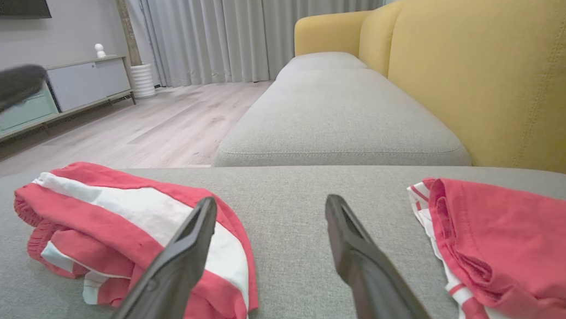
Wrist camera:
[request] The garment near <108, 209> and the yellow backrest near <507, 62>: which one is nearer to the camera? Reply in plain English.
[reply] The garment.
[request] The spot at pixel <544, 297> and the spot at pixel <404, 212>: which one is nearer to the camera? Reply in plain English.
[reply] The spot at pixel <544, 297>.
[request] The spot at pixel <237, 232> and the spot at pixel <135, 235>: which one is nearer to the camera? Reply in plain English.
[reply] The spot at pixel <135, 235>.
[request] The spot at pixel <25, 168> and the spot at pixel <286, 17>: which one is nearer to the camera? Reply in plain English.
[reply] The spot at pixel <25, 168>.
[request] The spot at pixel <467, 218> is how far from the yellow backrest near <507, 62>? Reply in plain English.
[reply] Looks like 44.6 cm.
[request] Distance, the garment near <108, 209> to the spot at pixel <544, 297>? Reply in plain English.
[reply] approx 29.9 cm
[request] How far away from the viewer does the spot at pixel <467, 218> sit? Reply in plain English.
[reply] It's 21.5 cm away.
